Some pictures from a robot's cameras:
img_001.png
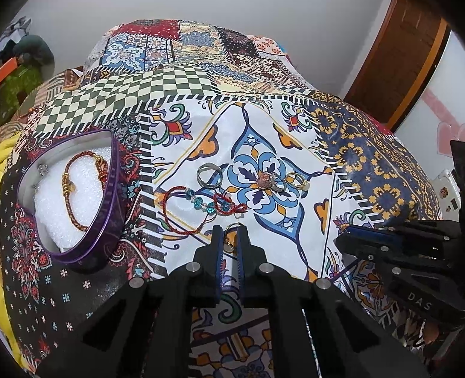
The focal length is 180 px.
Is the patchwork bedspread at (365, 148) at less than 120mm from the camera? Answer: No.
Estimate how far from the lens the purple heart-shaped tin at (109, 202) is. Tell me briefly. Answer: Maybe 91mm.
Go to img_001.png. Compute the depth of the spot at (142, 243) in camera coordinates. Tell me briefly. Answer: 107mm or so.
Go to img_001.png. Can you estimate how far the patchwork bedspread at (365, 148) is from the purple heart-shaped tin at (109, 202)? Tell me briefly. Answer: Roughly 260mm in a straight line.
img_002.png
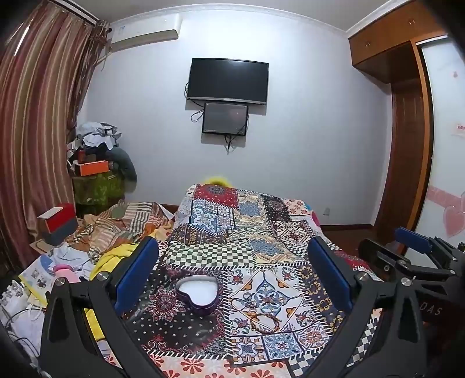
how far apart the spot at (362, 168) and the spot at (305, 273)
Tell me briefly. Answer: 1916mm or so.
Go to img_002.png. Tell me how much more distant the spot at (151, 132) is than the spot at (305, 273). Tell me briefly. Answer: I'd say 1150mm.
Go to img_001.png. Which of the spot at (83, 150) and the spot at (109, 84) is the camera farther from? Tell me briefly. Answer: The spot at (109, 84), it's more distant.
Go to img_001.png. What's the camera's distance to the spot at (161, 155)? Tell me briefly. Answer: The depth is 151mm.
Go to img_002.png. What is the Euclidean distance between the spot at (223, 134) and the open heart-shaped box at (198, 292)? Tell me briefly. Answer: About 1419mm apart.
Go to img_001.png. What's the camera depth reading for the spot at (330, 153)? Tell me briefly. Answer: 206mm, roughly.
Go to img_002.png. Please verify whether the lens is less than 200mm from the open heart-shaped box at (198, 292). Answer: No.
